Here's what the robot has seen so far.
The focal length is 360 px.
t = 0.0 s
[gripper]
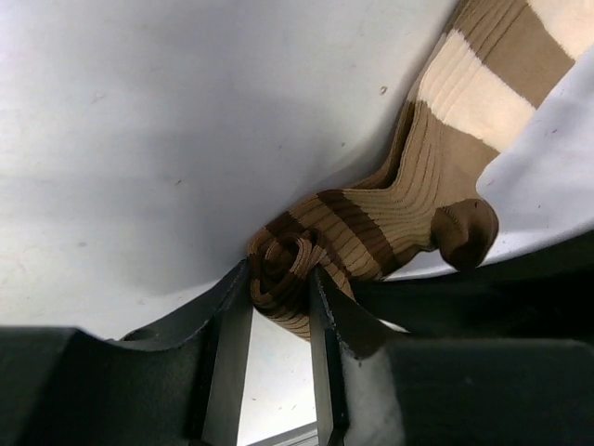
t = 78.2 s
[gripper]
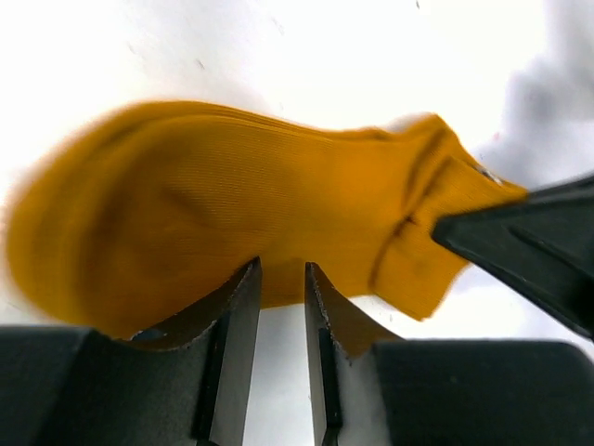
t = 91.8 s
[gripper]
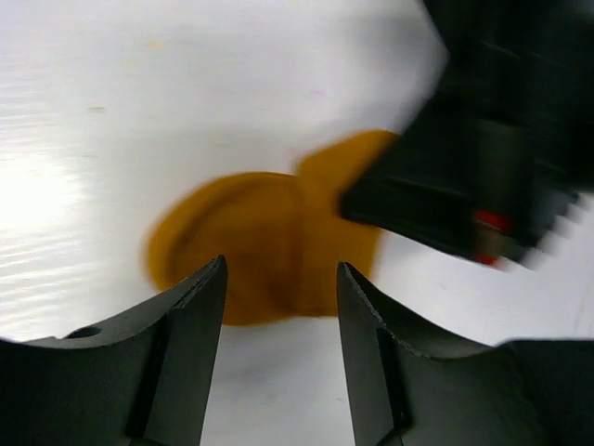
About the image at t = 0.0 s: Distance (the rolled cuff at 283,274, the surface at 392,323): 7.5 centimeters.
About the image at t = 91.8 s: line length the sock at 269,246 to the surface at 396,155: 8.4 centimeters.
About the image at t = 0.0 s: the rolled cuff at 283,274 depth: 14.5 centimeters.
